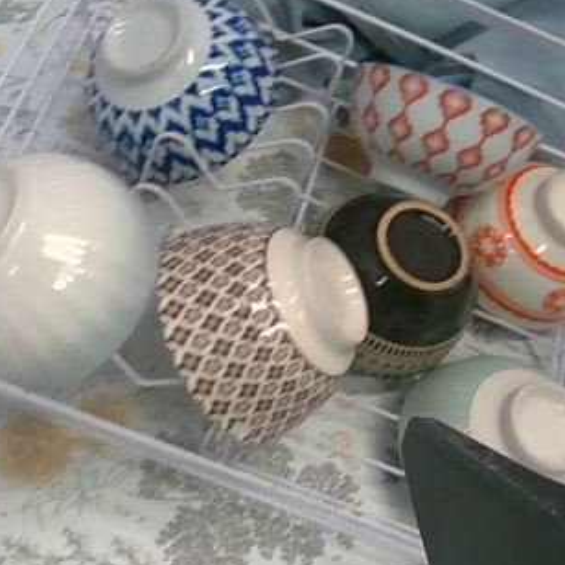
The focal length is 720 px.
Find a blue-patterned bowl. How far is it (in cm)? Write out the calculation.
Location: (183, 63)
Edge pixels: (99, 131), (260, 31)
Size in the image = sqrt((260 - 99)^2 + (131 - 31)^2) = 190 px
Physical size: about 10.2 cm
Distance = focal length * physical size / size in the image = 720 * 10.2 / 190 = 38.7 cm
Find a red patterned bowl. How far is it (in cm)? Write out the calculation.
Location: (437, 138)
Edge pixels: (351, 112), (516, 169)
Size in the image = sqrt((516 - 351)^2 + (169 - 112)^2) = 175 px
Physical size: about 9.8 cm
Distance = focal length * physical size / size in the image = 720 * 9.8 / 175 = 40.3 cm
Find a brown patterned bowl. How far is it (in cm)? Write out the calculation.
Location: (260, 304)
Edge pixels: (262, 225), (262, 440)
Size in the image = 440 - 225 = 215 px
Physical size: about 10.1 cm
Distance = focal length * physical size / size in the image = 720 * 10.1 / 215 = 33.8 cm
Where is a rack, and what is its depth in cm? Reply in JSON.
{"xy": [23, 109], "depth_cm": 46.3}
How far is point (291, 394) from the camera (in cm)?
32.6
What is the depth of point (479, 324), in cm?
47.4
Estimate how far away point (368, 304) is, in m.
0.38
